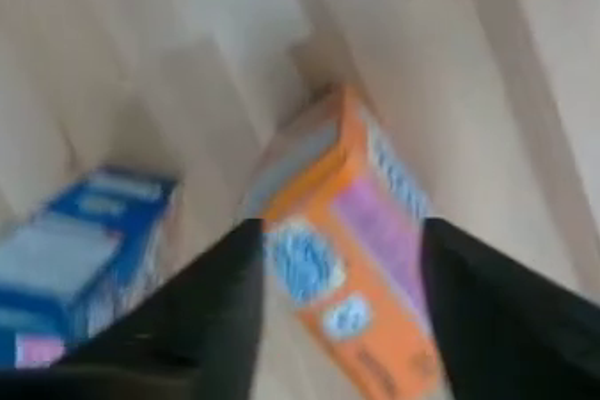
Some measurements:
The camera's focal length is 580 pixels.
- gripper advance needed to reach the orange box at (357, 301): 3 centimeters
